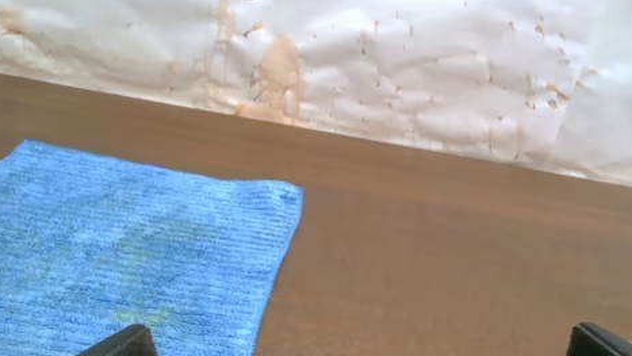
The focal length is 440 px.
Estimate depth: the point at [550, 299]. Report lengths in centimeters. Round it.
37

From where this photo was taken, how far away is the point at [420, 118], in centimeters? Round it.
60

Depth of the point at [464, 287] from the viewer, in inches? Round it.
15

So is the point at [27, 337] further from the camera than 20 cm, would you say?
Yes.

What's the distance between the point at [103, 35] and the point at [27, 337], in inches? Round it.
18

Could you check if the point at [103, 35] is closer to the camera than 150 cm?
Yes.

